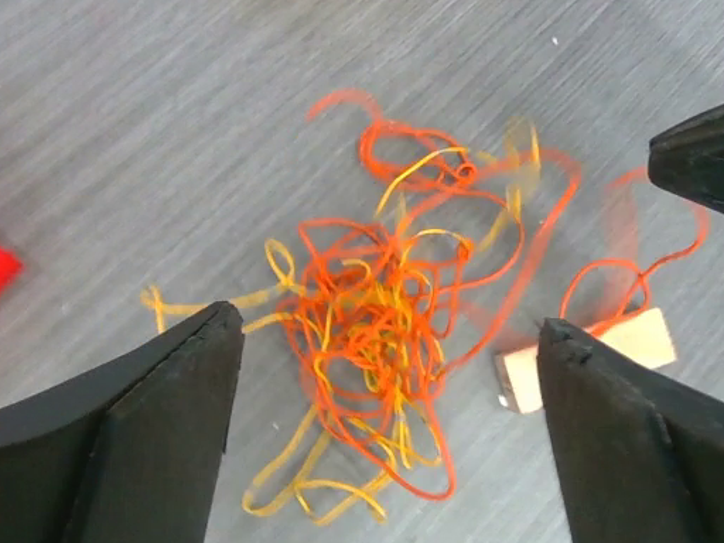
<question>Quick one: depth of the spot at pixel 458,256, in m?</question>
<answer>about 0.27 metres</answer>
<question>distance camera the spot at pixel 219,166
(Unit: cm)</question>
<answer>about 27 centimetres</answer>
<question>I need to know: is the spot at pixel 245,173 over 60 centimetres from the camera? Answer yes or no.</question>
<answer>no</answer>
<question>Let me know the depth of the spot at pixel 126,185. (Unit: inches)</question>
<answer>about 10 inches</answer>
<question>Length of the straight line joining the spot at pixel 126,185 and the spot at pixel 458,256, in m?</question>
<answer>about 0.14 metres</answer>
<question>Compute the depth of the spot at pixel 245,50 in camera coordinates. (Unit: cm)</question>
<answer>about 27 centimetres</answer>
